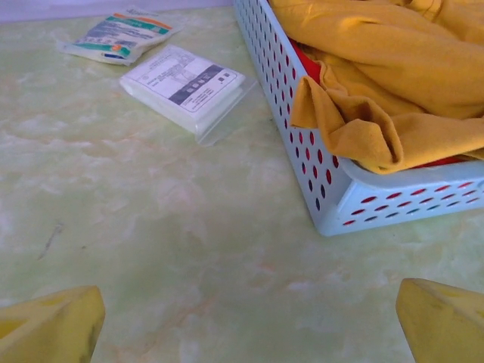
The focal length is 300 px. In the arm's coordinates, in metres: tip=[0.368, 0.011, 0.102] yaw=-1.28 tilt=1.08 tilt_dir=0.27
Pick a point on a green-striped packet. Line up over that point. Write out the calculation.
Green-striped packet: at (122, 33)
Going straight down, the gripper lands at: (246, 342)
Gap right in the image ≈ -0.132 m
Gap up in the image ≈ 0.302 m
Image right, in the arm's axes = (cos(yaw), sin(yaw)) = (cos(-1.28), sin(-1.28)) = (0.287, -0.958)
Image up, in the arm's axes = (-sin(yaw), cos(yaw)) = (0.958, 0.287)
Move = gap right × image right + gap up × image up = -0.132 × (0.287, -0.958) + 0.302 × (0.958, 0.287) = (0.251, 0.213) m
Goal = tip + move = (0.368, 0.011) + (0.251, 0.213) = (0.619, 0.224) m
Length of the move = √(0.251² + 0.213²) = 0.329 m
Lined up already (within 0.02 m)? 0.329 ≥ 0.02, so no
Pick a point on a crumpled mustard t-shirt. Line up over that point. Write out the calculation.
Crumpled mustard t-shirt: at (393, 60)
Going straight down, the gripper lands at: (246, 342)
Gap right in the image ≈ 0.089 m
Gap up in the image ≈ 0.134 m
Image right, in the arm's axes = (cos(yaw), sin(yaw)) = (cos(-1.28), sin(-1.28)) = (0.287, -0.958)
Image up, in the arm's axes = (-sin(yaw), cos(yaw)) = (0.958, 0.287)
Move = gap right × image right + gap up × image up = 0.089 × (0.287, -0.958) + 0.134 × (0.958, 0.287) = (0.154, -0.047) m
Goal = tip + move = (0.368, 0.011) + (0.154, -0.047) = (0.522, -0.036) m
Length of the move = √(0.154² + (-0.047)²) = 0.161 m
Lined up already (within 0.02 m)? 0.161 ≥ 0.02, so no
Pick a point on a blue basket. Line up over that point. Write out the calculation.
Blue basket: at (308, 158)
Going straight down, the gripper lands at: (246, 342)
Gap right in the image ≈ 0.042 m
Gap up in the image ≈ 0.101 m
Image right, in the arm's axes = (cos(yaw), sin(yaw)) = (cos(-1.28), sin(-1.28)) = (0.287, -0.958)
Image up, in the arm's axes = (-sin(yaw), cos(yaw)) = (0.958, 0.287)
Move = gap right × image right + gap up × image up = 0.042 × (0.287, -0.958) + 0.101 × (0.958, 0.287) = (0.109, -0.011) m
Goal = tip + move = (0.368, 0.011) + (0.109, -0.011) = (0.477, 0.000) m
Length of the move = √(0.109² + (-0.011)²) = 0.110 m
Lined up already (within 0.02 m)? 0.110 ≥ 0.02, so no
